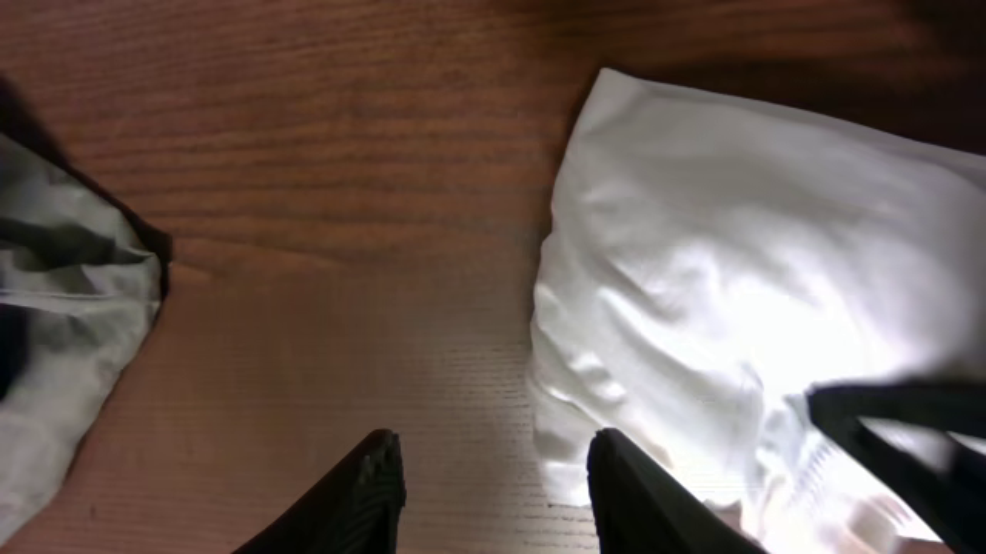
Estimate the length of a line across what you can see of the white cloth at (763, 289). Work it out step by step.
Physical size ~ 13.9 cm
Edge pixels: (718, 503), (802, 112)
Apparent size = sqrt((802 - 718)**2 + (503 - 112)**2) = 400 px
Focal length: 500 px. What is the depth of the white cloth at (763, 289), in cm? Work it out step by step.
Distance from the camera = focal length * physical size / apparent size = 500 * 13.9 / 400 = 17.4 cm
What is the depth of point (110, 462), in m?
0.294
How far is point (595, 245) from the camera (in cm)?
18.3
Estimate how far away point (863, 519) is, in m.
0.174
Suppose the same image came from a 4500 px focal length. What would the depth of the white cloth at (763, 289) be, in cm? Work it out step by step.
Distance from the camera = focal length * physical size / apparent size = 4500 * 13.9 / 400 = 156.4 cm
